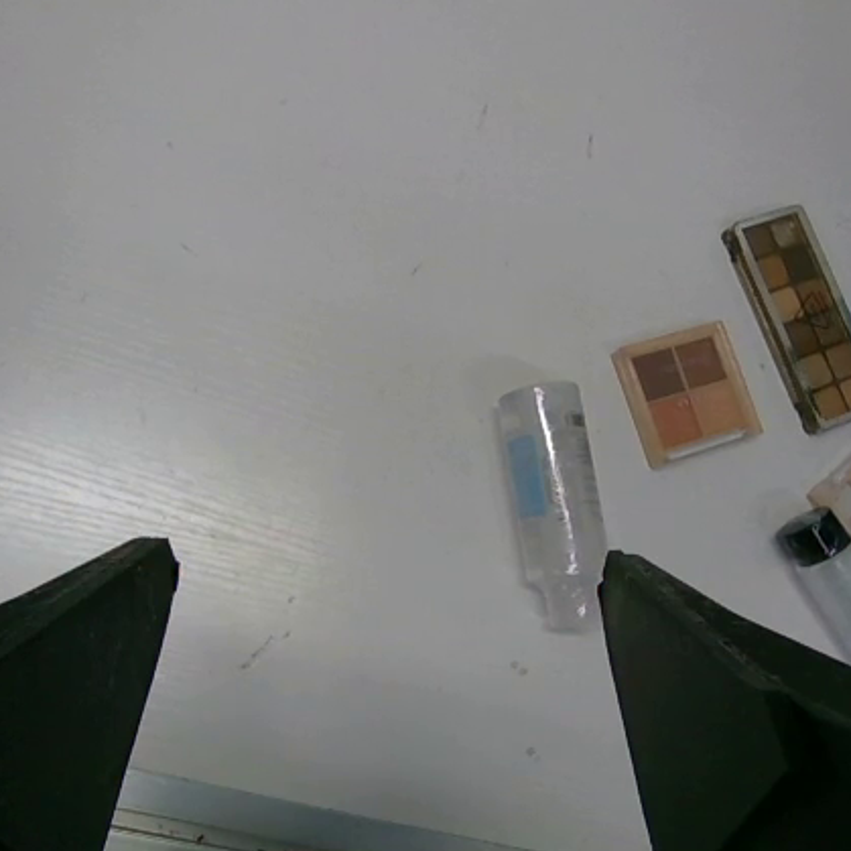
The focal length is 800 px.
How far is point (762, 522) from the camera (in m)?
0.435
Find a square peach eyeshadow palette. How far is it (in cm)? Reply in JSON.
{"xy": [689, 393], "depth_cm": 43.3}
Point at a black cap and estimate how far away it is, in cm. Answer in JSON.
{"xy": [813, 537], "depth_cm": 41.1}
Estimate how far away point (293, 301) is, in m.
0.404
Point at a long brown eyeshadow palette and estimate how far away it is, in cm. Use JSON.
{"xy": [805, 317], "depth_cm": 45.6}
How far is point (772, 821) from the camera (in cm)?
7.9
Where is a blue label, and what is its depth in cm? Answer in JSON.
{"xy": [527, 474], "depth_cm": 38.6}
